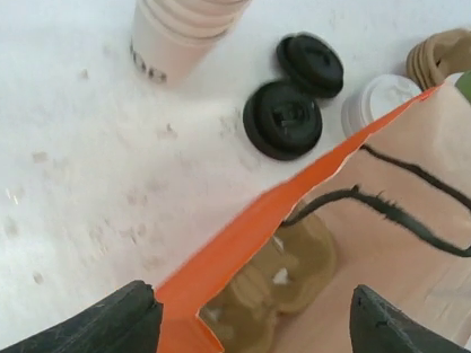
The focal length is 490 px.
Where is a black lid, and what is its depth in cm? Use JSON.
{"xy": [281, 112], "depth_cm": 52.0}
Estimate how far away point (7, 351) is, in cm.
9.1
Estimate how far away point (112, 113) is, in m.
0.475
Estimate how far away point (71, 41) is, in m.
0.469
